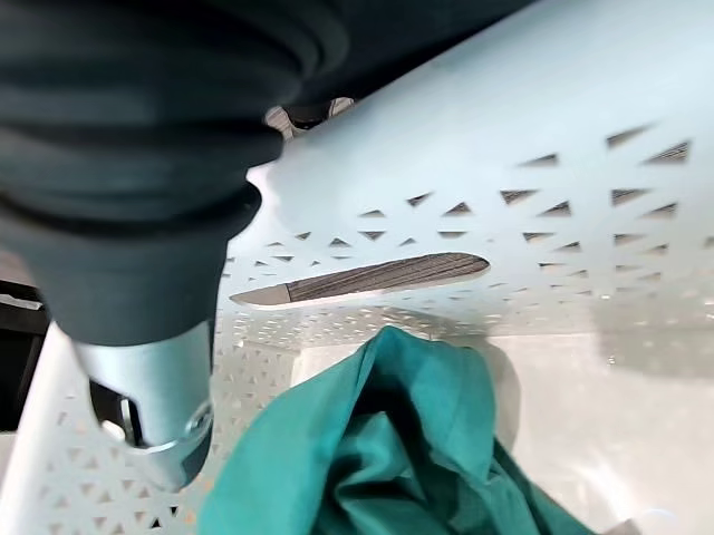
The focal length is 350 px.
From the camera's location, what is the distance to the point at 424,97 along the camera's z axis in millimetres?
71

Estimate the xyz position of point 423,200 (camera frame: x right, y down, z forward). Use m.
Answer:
(0.023, -0.023, 0.095)

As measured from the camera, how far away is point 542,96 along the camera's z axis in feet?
0.219

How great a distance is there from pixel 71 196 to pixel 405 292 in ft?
0.449

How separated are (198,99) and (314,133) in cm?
4.6

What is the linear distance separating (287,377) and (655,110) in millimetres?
282

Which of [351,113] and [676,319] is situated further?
[676,319]

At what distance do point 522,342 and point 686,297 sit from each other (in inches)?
3.28

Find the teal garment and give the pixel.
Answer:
(391, 457)

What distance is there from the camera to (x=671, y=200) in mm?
74

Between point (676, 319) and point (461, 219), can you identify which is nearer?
point (461, 219)

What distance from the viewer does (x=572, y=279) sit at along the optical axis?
0.114 meters

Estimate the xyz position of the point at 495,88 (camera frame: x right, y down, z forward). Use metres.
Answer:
(0.030, -0.038, 0.068)

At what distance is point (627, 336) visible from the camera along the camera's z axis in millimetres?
167

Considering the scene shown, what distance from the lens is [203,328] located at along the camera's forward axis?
7.8cm

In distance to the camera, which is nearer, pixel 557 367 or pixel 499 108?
pixel 499 108

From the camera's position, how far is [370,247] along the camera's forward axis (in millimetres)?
115

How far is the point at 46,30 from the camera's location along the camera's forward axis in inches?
1.44
